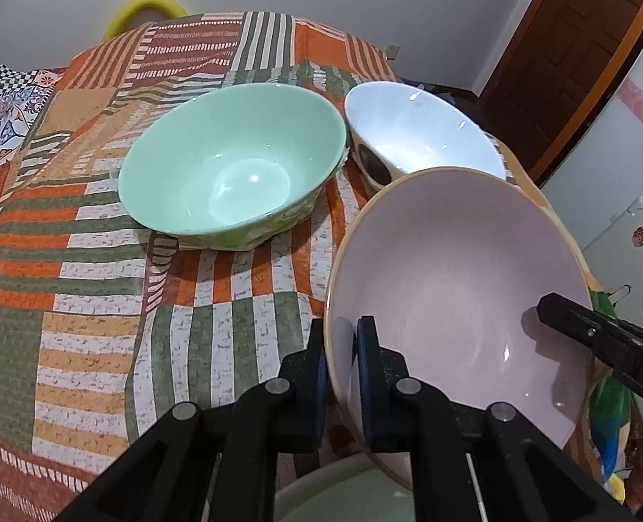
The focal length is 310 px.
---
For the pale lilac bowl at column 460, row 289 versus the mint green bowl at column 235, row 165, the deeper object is the mint green bowl.
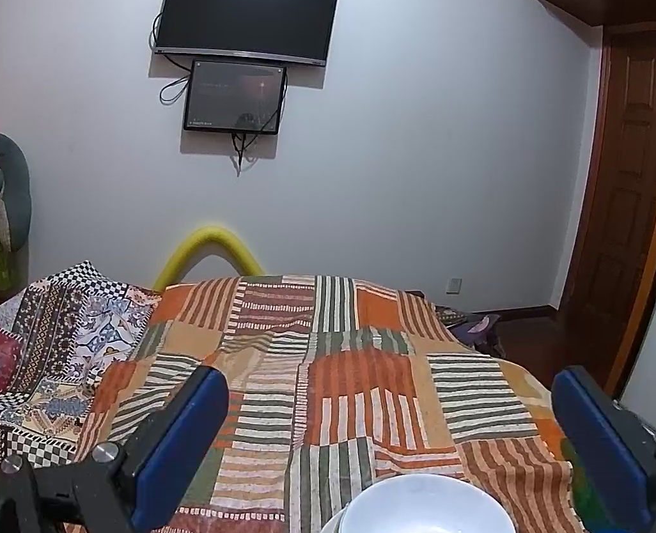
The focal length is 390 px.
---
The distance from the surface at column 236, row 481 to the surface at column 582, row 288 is 232.7 cm.
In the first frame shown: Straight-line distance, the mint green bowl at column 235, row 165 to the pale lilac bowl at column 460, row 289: 17.3 cm.
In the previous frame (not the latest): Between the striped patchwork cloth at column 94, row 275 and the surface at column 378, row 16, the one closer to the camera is the striped patchwork cloth at column 94, row 275.
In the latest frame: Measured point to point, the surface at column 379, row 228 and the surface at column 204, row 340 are 119.8 cm apart.
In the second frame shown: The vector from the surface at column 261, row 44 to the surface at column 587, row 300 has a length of 221.7 cm.
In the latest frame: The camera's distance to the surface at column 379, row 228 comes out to 183.0 cm.
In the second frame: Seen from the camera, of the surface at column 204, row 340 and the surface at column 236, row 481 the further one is the surface at column 204, row 340.
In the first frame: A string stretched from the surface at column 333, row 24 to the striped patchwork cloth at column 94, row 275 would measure 150.7 cm.
